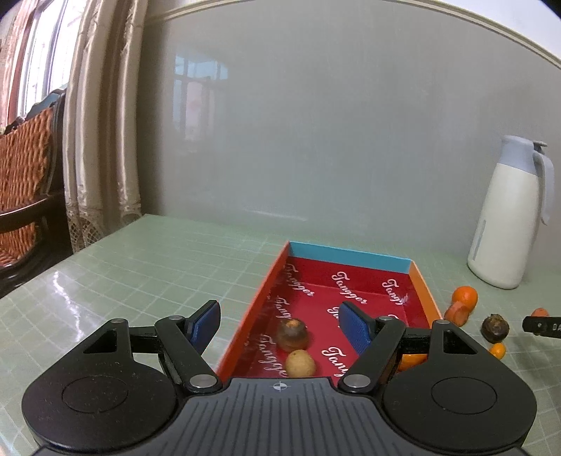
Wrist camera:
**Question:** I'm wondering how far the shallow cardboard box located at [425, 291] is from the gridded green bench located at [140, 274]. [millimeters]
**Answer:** 364

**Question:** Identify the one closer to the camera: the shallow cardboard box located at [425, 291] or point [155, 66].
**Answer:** shallow cardboard box located at [425, 291]

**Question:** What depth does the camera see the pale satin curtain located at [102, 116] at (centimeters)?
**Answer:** 46.5

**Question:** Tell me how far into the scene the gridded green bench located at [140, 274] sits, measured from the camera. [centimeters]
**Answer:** 33.4

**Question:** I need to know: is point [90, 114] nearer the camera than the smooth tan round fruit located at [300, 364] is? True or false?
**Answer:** False

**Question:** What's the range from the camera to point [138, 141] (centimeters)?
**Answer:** 57.8

